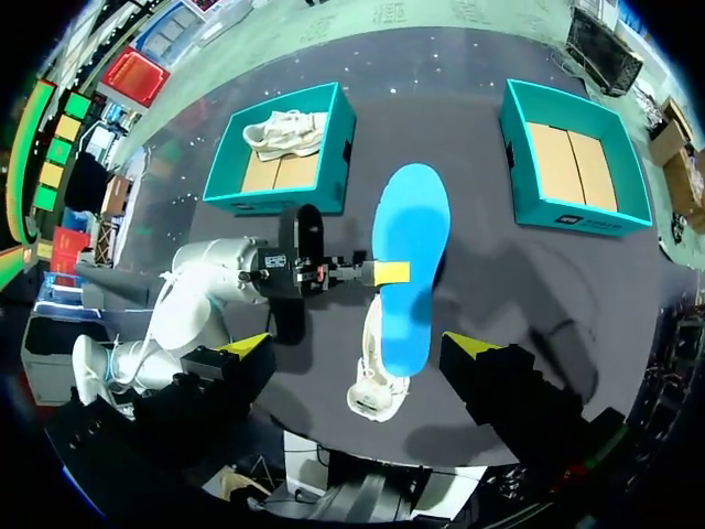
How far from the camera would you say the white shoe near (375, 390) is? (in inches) 14.2 inches or so.
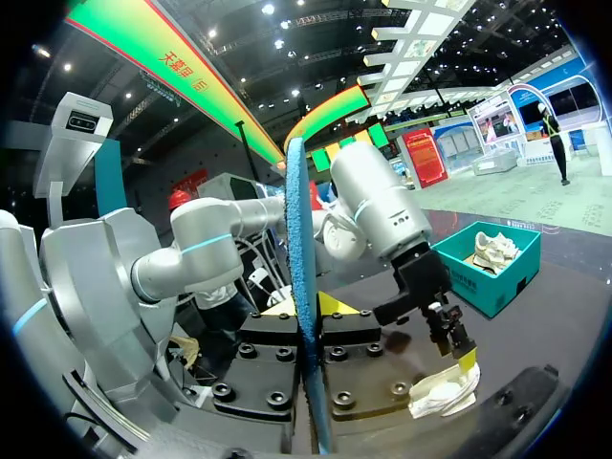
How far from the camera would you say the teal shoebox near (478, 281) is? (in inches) 15.7 inches or so.
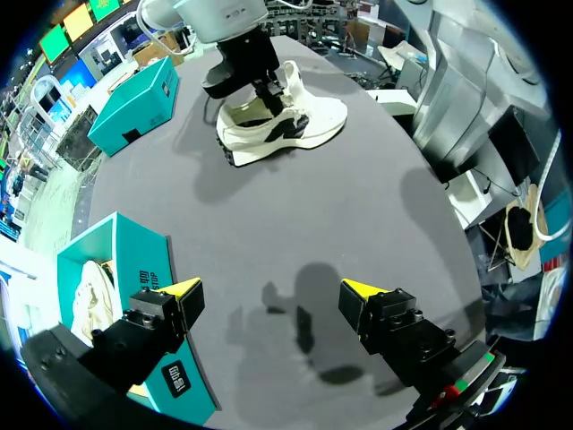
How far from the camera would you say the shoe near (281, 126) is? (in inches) 12.7 inches or so.
